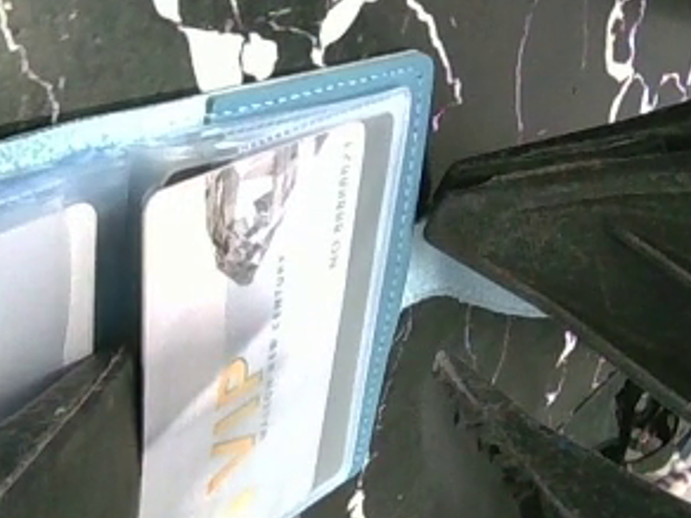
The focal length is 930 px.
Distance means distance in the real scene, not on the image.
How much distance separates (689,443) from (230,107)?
40.4 centimetres

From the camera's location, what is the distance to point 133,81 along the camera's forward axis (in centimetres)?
13.1

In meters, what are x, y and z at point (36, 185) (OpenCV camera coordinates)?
(-0.041, -0.010, 0.121)

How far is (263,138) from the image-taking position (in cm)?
14.8

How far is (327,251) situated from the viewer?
170 millimetres

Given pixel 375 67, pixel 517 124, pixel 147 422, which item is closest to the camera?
pixel 147 422

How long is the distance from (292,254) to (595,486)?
0.08 m

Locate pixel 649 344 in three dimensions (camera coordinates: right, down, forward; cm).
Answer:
(6.1, 1.7, 18.9)

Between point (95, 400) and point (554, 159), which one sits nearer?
point (95, 400)

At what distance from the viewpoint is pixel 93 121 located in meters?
0.13

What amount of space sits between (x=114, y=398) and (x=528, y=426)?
5.6 centimetres

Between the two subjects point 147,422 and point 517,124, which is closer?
point 147,422

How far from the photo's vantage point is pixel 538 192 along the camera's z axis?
0.585 ft

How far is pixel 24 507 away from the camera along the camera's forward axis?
0.282 ft

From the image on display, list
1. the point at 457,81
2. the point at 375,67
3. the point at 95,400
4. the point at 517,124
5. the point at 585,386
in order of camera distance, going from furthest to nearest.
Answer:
the point at 585,386
the point at 517,124
the point at 457,81
the point at 375,67
the point at 95,400

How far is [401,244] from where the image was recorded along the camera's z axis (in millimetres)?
191

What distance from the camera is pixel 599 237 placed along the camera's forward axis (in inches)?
7.09

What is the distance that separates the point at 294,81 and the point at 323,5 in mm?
13

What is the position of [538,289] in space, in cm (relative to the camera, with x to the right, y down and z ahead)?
(3.9, 0.6, 19.1)

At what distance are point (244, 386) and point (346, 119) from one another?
0.164ft

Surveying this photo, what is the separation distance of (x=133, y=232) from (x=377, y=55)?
63mm

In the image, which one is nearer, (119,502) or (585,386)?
(119,502)

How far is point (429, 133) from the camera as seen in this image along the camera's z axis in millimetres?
195
